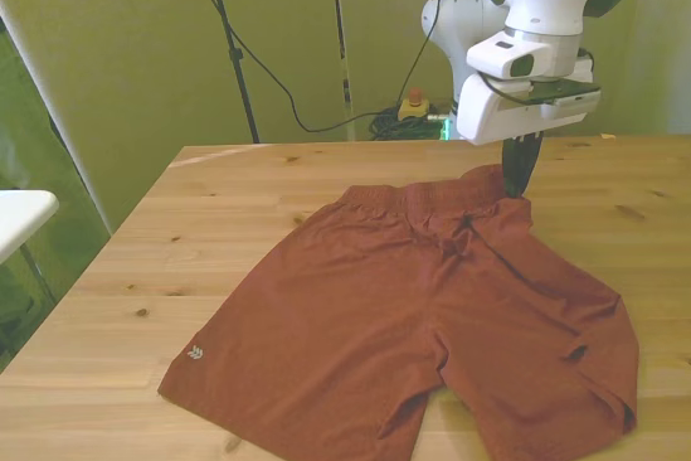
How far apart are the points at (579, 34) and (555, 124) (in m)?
0.119
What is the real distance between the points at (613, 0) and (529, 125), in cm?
18.2
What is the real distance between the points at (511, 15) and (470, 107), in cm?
11.1
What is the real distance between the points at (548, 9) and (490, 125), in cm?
13.4
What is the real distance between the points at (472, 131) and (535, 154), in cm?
12.6
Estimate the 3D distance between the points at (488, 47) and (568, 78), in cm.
11.5
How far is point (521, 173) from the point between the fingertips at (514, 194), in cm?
4.0
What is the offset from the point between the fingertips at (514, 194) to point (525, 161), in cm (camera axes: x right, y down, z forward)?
0.7, -4.3, -3.3
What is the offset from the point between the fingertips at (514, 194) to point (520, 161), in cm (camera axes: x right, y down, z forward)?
-0.1, -4.3, -3.9
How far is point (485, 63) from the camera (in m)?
0.522
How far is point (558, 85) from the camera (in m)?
0.564
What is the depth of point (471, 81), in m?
0.542
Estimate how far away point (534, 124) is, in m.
0.588
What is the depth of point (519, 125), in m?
0.573
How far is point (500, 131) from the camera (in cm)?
55.9
